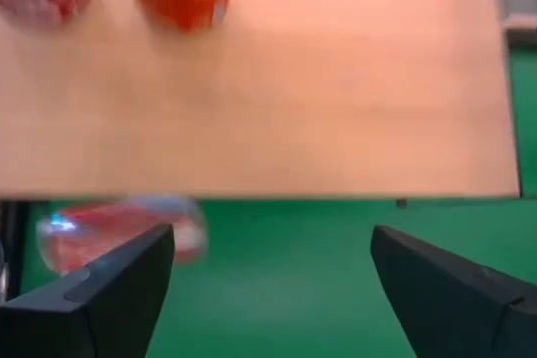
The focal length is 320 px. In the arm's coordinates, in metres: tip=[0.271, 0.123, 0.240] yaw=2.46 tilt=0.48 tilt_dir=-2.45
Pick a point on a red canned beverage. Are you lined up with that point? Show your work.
Red canned beverage: at (46, 14)
Going straight down, the gripper lands at: (232, 226)
Offset right in the image: about -0.130 m
Offset up in the image: about 0.138 m
Image right, in the arm's axes = (cos(yaw), sin(yaw)) = (cos(2.46), sin(2.46)) = (-0.777, 0.630)
Image up, in the arm's axes = (-sin(yaw), cos(yaw)) = (-0.630, -0.777)
Move = offset right * image right + offset up * image up = -0.130 * (-0.777, 0.630) + 0.138 * (-0.630, -0.777) = (0.014, -0.189) m
New position = tip + move = (0.271, 0.123) + (0.014, -0.189) = (0.285, -0.066) m
Distance to move = sqrt(0.014^2 + (-0.189)^2) = 0.190 m
Lined up (within 0.02 m)? 0.190 >= 0.02, so no
